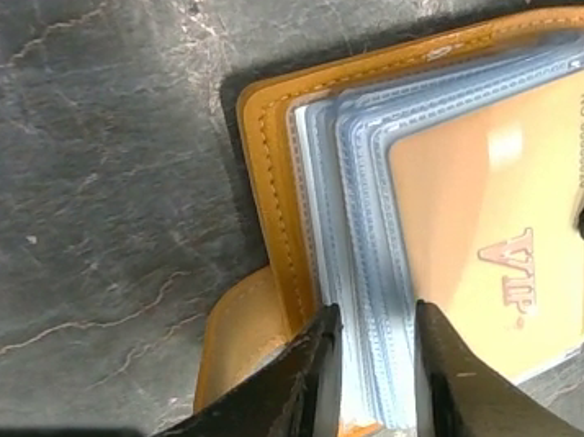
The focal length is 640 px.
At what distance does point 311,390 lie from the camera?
96 mm

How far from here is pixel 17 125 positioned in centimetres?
11.3

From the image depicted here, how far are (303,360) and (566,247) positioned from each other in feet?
0.282

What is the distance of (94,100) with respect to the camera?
0.116 metres

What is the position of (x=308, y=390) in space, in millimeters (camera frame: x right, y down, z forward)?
(3, 26, 95)

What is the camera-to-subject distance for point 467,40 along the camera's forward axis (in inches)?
5.35

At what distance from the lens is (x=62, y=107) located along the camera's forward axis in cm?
11.5

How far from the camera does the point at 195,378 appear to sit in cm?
14.8

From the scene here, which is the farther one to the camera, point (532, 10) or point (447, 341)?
point (532, 10)

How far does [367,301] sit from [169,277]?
4.3cm

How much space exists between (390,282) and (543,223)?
0.042 metres

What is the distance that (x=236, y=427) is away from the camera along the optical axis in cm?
8.1

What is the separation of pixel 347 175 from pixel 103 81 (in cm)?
4.7

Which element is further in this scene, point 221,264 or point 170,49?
point 221,264

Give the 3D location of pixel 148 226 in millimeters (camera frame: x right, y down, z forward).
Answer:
(-27, 2, 129)

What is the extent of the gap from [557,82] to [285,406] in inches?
3.58

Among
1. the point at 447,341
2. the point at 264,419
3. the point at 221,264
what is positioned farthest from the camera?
the point at 221,264

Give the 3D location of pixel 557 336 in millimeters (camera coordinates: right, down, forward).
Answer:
(74, 33, 171)

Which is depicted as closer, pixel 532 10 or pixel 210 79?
pixel 210 79

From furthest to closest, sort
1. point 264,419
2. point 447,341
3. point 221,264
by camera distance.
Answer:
point 221,264
point 447,341
point 264,419

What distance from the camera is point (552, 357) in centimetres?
17.4

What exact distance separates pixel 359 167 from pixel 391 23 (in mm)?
32

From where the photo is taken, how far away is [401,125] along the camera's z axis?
0.409ft
